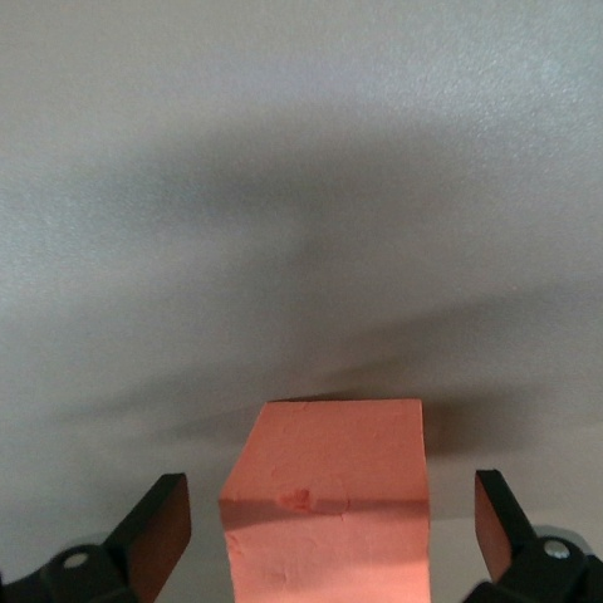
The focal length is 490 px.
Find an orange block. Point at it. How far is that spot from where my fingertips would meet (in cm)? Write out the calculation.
Where the fingertips would meet: at (332, 480), depth ≈ 16.4 cm
Orange block: at (324, 499), depth ≈ 14.4 cm
Forward = object depth - fingertip depth = 14.4 - 16.4 = -2.0 cm
Right of the fingertips ≈ -0.1 cm
Down from the fingertips ≈ -0.1 cm
Straight-line distance = sqrt(forward^2 + right^2 + down^2) = sqrt((-2.0)^2 + (-0.1)^2 + (-0.1)^2) = 2.0 cm
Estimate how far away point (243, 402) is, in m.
0.196
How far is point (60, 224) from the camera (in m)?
0.178
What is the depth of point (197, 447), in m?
0.205
